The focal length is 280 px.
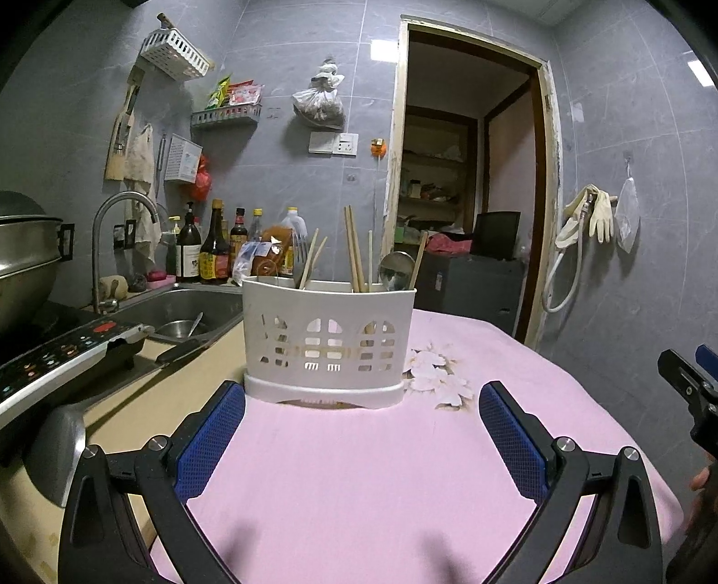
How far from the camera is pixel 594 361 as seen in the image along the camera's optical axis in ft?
2.502

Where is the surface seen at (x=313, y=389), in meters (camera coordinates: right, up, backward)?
(-0.048, -0.101, -0.277)

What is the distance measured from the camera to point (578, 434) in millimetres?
219

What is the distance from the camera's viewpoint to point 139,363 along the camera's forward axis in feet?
0.921

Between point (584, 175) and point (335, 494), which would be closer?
point (335, 494)

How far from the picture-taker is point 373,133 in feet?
2.963

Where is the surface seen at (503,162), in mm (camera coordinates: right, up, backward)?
(1028, 934, -1651)

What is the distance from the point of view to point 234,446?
0.197m

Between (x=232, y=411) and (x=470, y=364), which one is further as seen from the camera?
(x=470, y=364)

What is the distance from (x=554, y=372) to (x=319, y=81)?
1.073 meters

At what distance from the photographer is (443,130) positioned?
2.079 m

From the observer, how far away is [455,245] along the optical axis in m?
1.950

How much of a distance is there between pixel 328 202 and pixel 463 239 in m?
1.411

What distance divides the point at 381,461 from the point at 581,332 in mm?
1109

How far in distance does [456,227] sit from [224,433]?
2.357 meters

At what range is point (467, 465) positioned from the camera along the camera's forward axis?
19.7cm

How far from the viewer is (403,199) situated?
219.9 cm

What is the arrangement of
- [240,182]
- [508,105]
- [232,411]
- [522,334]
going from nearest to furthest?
1. [232,411]
2. [240,182]
3. [522,334]
4. [508,105]

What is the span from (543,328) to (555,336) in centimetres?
8.3

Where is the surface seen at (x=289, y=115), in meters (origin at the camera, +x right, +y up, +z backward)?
(-0.261, 0.667, -0.877)

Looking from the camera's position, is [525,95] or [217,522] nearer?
[217,522]

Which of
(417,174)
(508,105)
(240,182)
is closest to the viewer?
(240,182)

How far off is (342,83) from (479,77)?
4.838 feet
